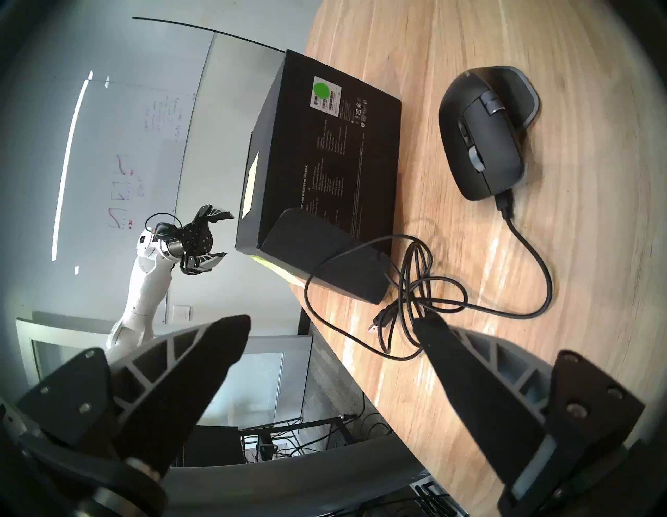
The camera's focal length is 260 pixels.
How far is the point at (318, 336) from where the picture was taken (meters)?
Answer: I'd say 2.204 m.
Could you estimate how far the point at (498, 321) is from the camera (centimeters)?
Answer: It's about 17.6 cm away.
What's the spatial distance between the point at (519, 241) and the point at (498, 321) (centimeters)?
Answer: My estimate is 6.1 cm.
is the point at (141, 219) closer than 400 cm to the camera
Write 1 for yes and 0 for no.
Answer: 1
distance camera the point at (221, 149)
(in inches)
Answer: The camera is 74.1 in from the point at (221, 149).
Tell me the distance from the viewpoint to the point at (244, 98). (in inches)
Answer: Close to 74.6 in.
